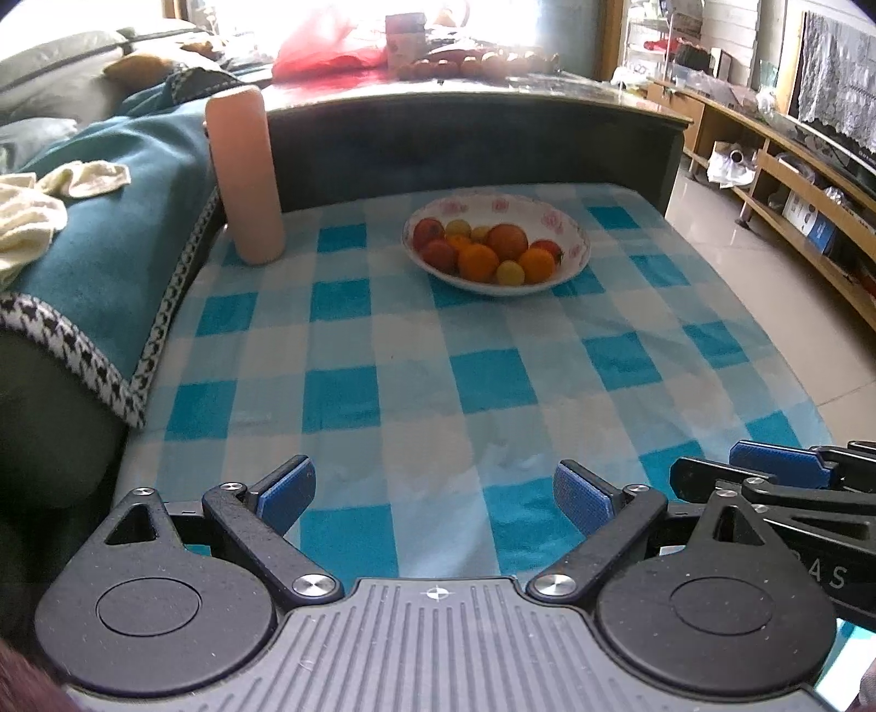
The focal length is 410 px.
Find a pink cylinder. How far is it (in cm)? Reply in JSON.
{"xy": [235, 112], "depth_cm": 28.0}
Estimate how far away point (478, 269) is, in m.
0.349
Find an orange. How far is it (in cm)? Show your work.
Location: (479, 263)
Edge pixels: (458, 259), (498, 266)
Size in pixels = sqrt((498 - 458)^2 + (266 - 259)^2) = 41 px
Actual size: about 3.5 cm
Depth = focal length * actual size / size in pixels = 410 * 3.5 / 41 = 35.0 cm
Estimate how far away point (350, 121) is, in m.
0.401
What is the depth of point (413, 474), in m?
0.252
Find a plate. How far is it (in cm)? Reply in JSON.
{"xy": [491, 208], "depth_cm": 44.1}
